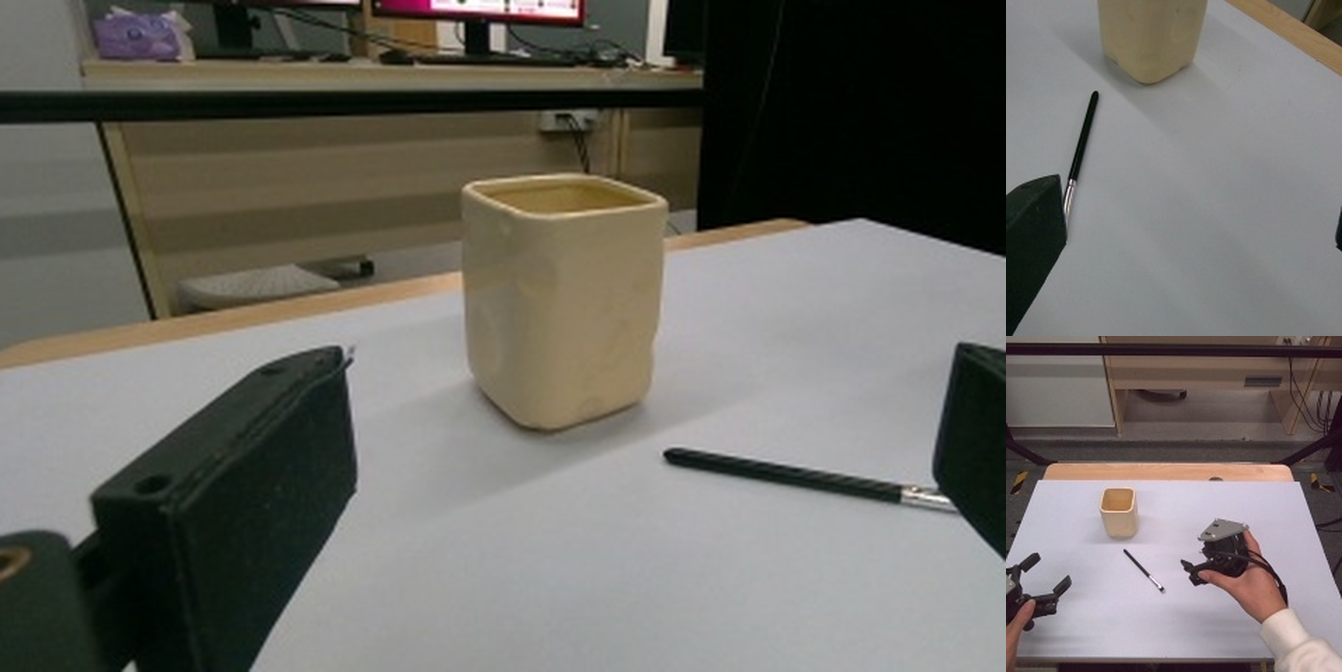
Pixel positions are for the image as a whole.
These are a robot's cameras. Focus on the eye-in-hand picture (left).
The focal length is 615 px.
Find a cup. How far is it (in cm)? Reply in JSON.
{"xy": [562, 295], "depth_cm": 26.5}
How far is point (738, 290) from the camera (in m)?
0.50
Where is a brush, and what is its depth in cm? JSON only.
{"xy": [803, 478], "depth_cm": 26.9}
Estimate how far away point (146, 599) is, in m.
0.06
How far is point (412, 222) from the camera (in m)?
1.53
